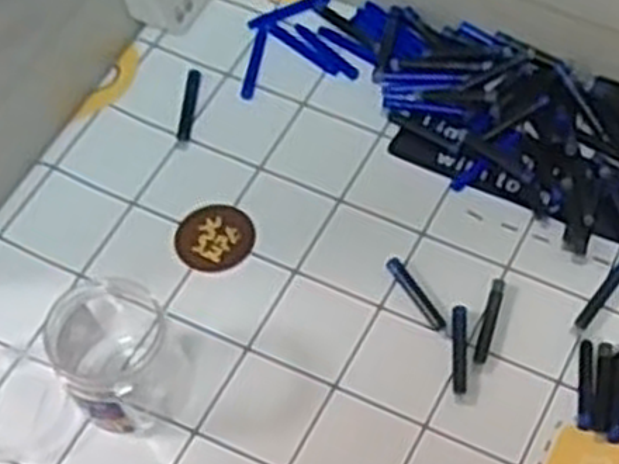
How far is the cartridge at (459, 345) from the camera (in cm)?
51.3
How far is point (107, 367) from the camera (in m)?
0.459
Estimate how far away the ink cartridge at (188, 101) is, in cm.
57.7
